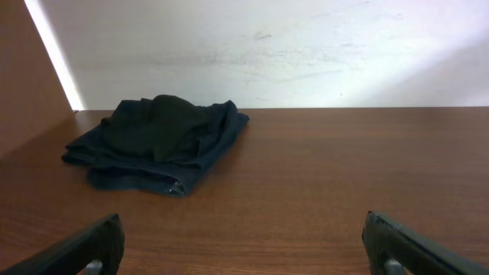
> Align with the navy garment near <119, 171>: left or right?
left
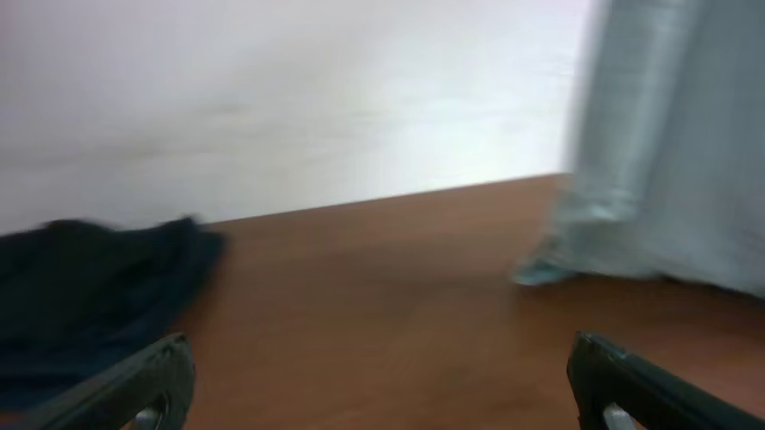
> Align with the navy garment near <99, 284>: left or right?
left
